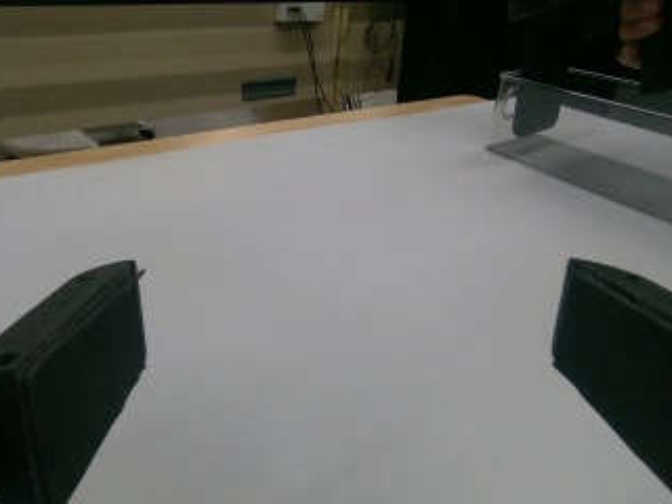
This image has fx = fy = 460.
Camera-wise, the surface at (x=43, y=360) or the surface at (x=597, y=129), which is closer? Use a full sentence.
From the camera's viewpoint, the closer of the surface at (x=43, y=360) and the surface at (x=597, y=129) is the surface at (x=43, y=360).
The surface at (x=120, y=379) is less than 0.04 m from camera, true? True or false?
false
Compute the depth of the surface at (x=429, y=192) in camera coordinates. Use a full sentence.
The estimated depth of the surface at (x=429, y=192) from the camera is 0.380 m.
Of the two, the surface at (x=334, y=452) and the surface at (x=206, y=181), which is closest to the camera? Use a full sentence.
Depth-wise, of the surface at (x=334, y=452) and the surface at (x=206, y=181), the nearer is the surface at (x=334, y=452).
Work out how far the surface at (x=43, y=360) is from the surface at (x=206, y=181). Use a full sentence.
The direct distance between the surface at (x=43, y=360) and the surface at (x=206, y=181) works out to 0.324 m.
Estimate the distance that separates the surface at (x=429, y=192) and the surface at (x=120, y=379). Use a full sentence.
distance from the surface at (x=429, y=192) to the surface at (x=120, y=379) is roughly 0.329 m
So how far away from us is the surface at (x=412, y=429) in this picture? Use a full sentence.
In camera coordinates, the surface at (x=412, y=429) has a depth of 0.186 m.
